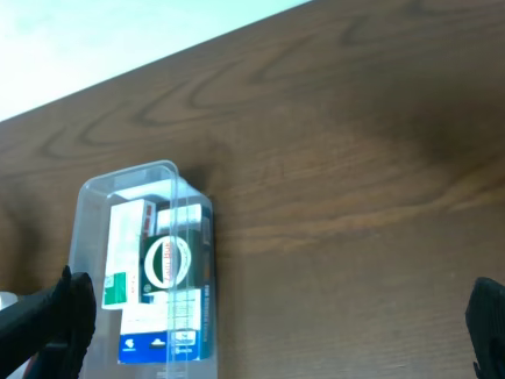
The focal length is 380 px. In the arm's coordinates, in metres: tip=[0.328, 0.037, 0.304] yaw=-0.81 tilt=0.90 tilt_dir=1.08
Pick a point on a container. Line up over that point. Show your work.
Container: pixel (182, 354)
Going straight down, the gripper lands at: (397, 326)
Offset right in the picture ≈ -0.214 m
Offset up in the picture ≈ -0.029 m
Picture right, in the arm's axes = (cos(yaw), sin(yaw)) = (cos(-0.81), sin(-0.81)) = (0.689, -0.724)
Picture up, in the arm's axes = (-sin(yaw), cos(yaw)) = (0.724, 0.689)
Move = offset right · picture right + offset up · picture up = -0.214 · (0.689, -0.724) + (-0.029) · (0.724, 0.689) = (-0.168, 0.135) m
Goal = tip + move = (0.328, 0.037) + (-0.168, 0.135) = (0.160, 0.172) m
Distance to move = √((-0.168)² + 0.135²) = 0.216 m
Lined up to begin with (within 0.02 m)? 0.216 ≥ 0.02, so no
